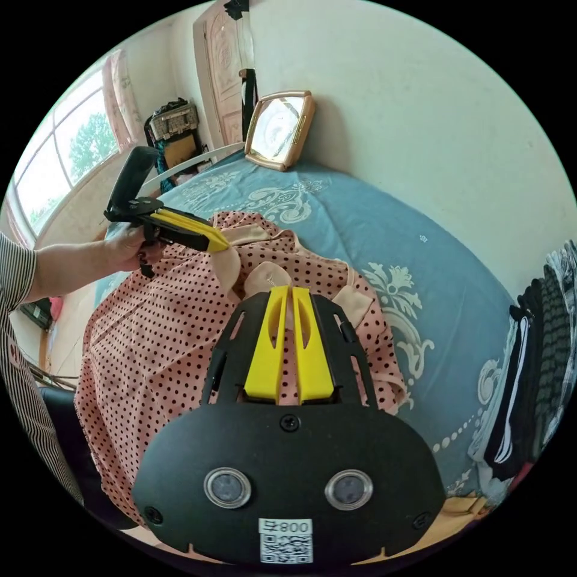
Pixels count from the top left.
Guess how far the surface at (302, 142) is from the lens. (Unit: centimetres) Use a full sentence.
Seen from the camera, the surface at (302, 142) lies at a depth of 56.7 centimetres.
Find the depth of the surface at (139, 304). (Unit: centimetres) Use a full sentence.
In this image, the depth of the surface at (139, 304) is roughly 33.6 centimetres.
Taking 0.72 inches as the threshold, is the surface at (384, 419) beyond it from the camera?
yes
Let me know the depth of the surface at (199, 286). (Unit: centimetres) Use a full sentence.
Seen from the camera, the surface at (199, 286) lies at a depth of 34.6 centimetres.
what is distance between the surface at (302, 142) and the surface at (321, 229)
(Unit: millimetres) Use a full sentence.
A straight line from the surface at (302, 142) to the surface at (321, 229) would be 523 millimetres long.
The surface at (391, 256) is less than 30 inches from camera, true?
yes
